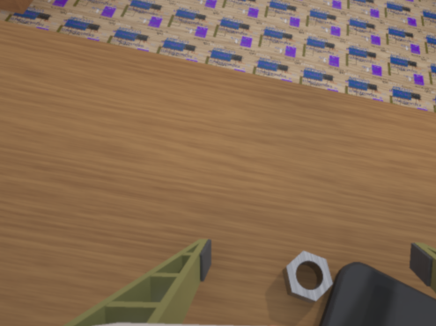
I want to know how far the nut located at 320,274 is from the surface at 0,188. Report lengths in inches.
6.1 in.
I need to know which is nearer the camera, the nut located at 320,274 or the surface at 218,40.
The nut located at 320,274.
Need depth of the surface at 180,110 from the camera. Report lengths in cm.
19.6 cm.
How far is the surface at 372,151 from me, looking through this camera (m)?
0.186 m.
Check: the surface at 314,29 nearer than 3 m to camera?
Yes.
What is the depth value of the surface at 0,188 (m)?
0.171 m.
